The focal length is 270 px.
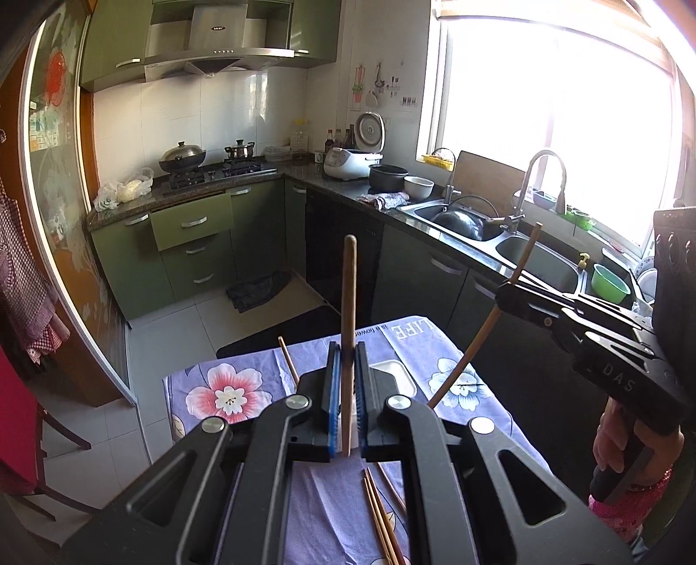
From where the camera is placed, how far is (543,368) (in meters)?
0.649

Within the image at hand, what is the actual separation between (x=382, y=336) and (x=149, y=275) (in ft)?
4.805

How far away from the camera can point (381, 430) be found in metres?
0.070

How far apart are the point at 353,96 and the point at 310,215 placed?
0.987 meters

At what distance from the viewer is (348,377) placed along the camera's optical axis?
112 mm

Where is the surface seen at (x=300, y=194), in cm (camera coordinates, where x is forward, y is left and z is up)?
(148.0, 26.1, 53.1)

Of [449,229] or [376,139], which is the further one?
[376,139]

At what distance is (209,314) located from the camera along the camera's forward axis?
5.264 feet

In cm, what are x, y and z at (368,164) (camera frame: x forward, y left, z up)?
(138.1, -12.8, 67.0)

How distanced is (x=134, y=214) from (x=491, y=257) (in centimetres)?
166.7

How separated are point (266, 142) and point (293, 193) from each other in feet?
2.479

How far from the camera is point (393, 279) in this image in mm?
1120

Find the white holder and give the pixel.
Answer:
[398, 374]

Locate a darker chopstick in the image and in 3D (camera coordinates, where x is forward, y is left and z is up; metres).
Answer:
(349,313), at (0.123, -0.002, -0.013)

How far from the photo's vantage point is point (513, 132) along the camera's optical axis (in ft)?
3.283

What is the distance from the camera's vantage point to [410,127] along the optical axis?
1362 mm

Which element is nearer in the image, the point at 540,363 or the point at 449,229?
the point at 540,363

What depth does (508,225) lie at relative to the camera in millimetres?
967

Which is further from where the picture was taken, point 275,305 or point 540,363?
point 275,305
